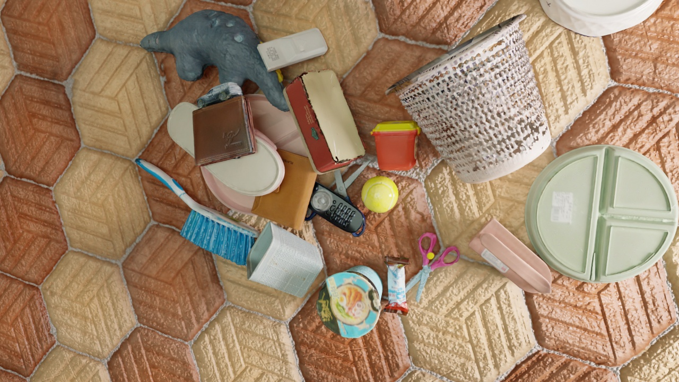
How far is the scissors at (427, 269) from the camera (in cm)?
87.2
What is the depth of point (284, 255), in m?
0.839
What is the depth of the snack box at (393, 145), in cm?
83.2
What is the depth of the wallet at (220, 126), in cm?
84.8
